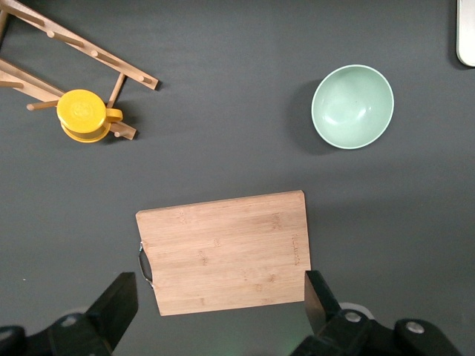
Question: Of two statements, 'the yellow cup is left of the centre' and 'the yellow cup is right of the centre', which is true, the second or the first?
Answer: the first

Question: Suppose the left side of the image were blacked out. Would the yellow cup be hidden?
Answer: yes

